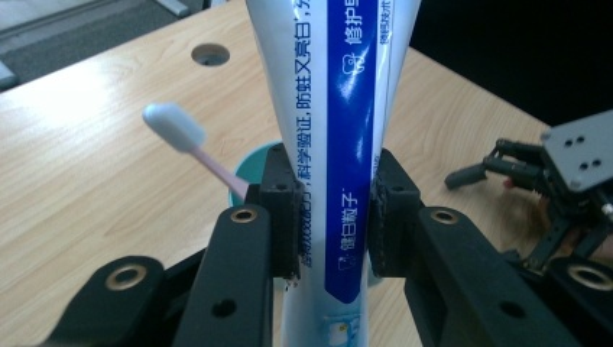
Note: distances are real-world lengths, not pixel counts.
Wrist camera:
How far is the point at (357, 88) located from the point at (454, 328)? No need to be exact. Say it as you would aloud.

six centimetres

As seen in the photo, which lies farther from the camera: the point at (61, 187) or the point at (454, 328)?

the point at (61, 187)

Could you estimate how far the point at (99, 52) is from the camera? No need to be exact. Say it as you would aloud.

one hundred twenty-one centimetres

